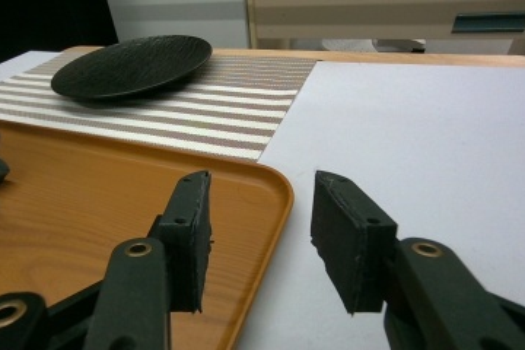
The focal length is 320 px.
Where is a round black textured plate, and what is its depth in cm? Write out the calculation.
Location: (130, 67)
Opposite edges: (52, 90), (209, 45)
Size in the image = √((209 - 52)² + (90 - 45)²) = 163 px
True size ≈ 20.2 cm
Depth = focal length × true size / size in the image = 320 × 20.2 / 163 = 39.7 cm
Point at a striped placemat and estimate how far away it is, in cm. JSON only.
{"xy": [216, 115], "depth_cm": 31.9}
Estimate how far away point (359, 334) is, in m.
0.14
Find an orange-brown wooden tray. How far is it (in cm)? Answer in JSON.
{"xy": [80, 196], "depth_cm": 24.0}
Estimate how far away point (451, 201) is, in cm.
19.8
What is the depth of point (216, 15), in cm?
144.7
